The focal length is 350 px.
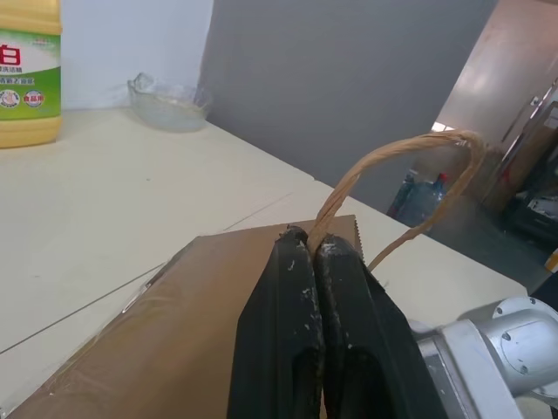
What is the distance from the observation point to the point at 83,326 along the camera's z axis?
0.864 feet

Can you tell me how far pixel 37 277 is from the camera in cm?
28.7

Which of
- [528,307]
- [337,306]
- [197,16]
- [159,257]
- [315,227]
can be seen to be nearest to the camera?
[337,306]

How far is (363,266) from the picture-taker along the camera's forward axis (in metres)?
0.075

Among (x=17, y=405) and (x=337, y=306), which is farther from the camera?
(x=17, y=405)

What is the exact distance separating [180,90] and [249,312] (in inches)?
30.57

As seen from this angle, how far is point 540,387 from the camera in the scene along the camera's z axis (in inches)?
7.36

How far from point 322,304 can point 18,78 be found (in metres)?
0.489

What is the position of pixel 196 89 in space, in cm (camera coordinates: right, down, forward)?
(-18.7, -28.1, 78.7)

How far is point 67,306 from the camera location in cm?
27.3

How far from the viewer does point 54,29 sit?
1.334 ft

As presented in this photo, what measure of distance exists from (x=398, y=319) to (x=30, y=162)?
499 mm

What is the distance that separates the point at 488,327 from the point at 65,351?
0.279m

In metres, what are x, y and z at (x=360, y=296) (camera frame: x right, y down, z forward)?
(0.016, 0.016, 0.066)

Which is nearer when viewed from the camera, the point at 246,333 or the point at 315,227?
the point at 246,333

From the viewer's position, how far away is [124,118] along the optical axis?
632 mm

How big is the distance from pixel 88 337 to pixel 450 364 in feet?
0.804

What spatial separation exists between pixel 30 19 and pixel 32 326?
0.343 meters

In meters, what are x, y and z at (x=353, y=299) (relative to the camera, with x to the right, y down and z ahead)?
(0.014, 0.017, 0.065)

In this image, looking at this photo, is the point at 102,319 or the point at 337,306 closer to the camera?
the point at 337,306

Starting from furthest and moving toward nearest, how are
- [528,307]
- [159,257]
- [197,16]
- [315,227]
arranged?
[197,16], [159,257], [528,307], [315,227]

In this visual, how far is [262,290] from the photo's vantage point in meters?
0.073

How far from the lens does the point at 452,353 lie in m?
0.172
